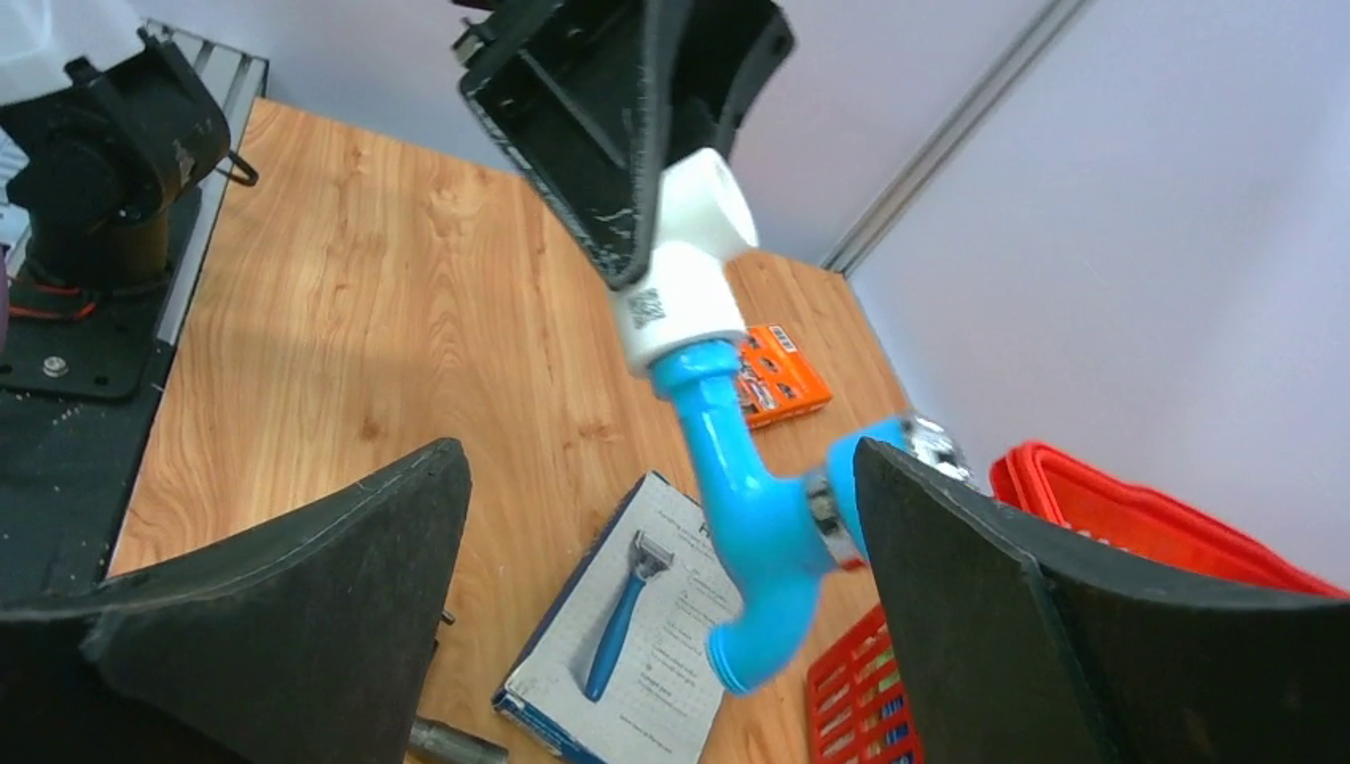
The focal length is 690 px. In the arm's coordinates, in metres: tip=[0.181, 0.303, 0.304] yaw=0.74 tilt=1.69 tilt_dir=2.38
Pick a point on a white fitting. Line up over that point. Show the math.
White fitting: pixel (677, 309)
Going straight down, the gripper lands: below the image
Offset right in the image ≈ 0.007 m
Offset up in the image ≈ 0.056 m
Image right, in the arm's axes = (cos(yaw), sin(yaw)) = (cos(0.74), sin(0.74)) = (0.738, 0.674)
Image up, in the arm's axes = (-sin(yaw), cos(yaw)) = (-0.674, 0.738)
Move = offset right × image right + offset up × image up = 0.007 × (0.738, 0.674) + 0.056 × (-0.674, 0.738) = (-0.033, 0.046) m
Goal = tip + move = (0.181, 0.303) + (-0.033, 0.046) = (0.148, 0.349) m
Length of the move = √((-0.033)² + 0.046²) = 0.057 m
Already lined up (within 0.02 m)? 0.057 ≥ 0.02, so no
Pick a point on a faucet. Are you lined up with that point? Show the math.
Faucet: pixel (785, 532)
Going straight down, the gripper lands: below the image
Offset right in the image ≈ 0.047 m
Offset up in the image ≈ 0.004 m
Image right, in the arm's axes = (cos(yaw), sin(yaw)) = (cos(0.74), sin(0.74)) = (0.738, 0.674)
Image up, in the arm's axes = (-sin(yaw), cos(yaw)) = (-0.674, 0.738)
Move = offset right × image right + offset up × image up = 0.047 × (0.738, 0.674) + 0.004 × (-0.674, 0.738) = (0.032, 0.035) m
Goal = tip + move = (0.181, 0.303) + (0.032, 0.035) = (0.213, 0.338) m
Length of the move = √(0.032² + 0.035²) = 0.047 m
Lined up (within 0.02 m)? 0.047 ≥ 0.02, so no
